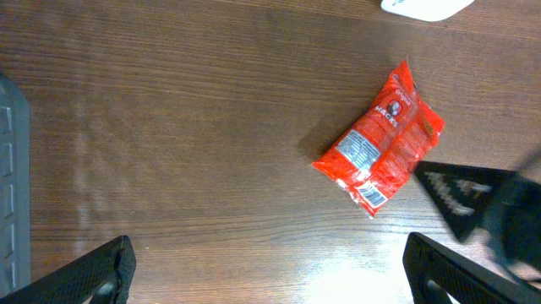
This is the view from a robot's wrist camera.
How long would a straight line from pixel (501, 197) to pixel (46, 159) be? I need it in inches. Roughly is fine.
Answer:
16 in
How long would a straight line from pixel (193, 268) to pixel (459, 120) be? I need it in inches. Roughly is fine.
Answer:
16 in
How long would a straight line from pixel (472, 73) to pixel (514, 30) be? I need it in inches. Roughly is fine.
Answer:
3 in
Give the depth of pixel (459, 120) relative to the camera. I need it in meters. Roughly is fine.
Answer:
0.37 m
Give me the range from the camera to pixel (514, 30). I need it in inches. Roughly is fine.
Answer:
14 in
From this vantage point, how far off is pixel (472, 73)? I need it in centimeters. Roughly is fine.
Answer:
36 cm
